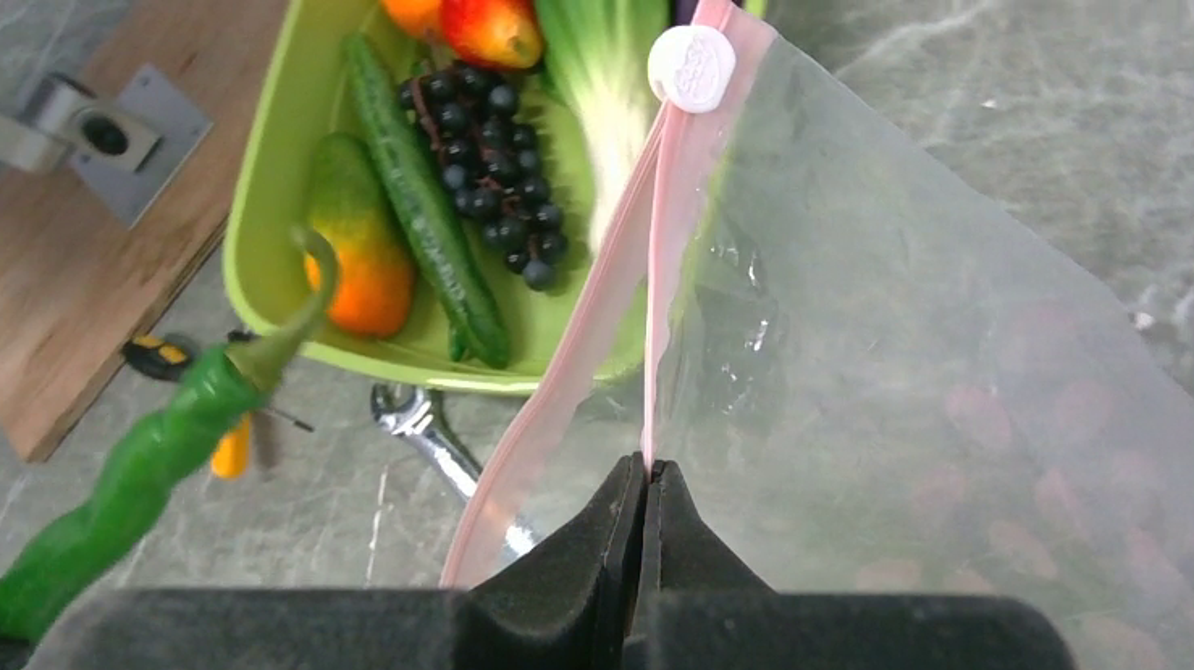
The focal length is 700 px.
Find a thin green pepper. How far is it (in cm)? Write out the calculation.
Location: (231, 380)
Opposite edges: (134, 423), (190, 472)
Apparent size = sqrt((190 - 134)^2 + (472 - 423)^2) = 74 px
Physical size: about 2.1 cm
Depth = focal length * physical size / apparent size = 700 * 2.1 / 74 = 19.9 cm
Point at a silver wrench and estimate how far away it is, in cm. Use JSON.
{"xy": [407, 418], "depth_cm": 41.8}
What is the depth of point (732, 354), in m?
0.354
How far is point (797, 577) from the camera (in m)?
0.338
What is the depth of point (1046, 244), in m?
0.341
